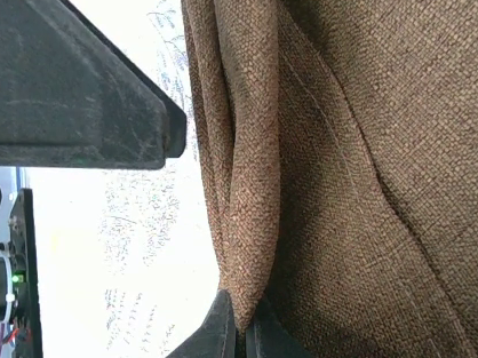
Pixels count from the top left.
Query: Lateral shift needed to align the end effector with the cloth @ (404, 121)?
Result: Right: 3.9 cm.
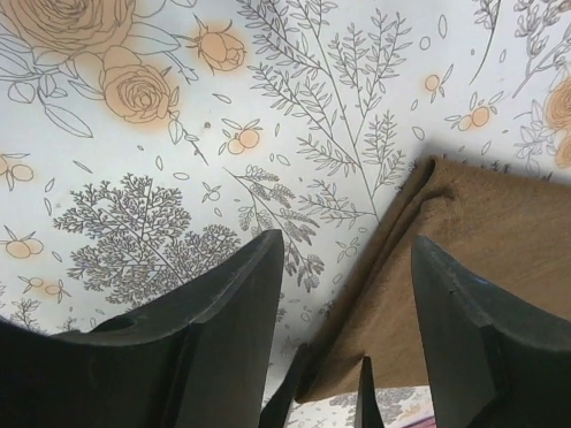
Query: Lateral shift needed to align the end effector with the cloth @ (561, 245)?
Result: Right: 16.2 cm.
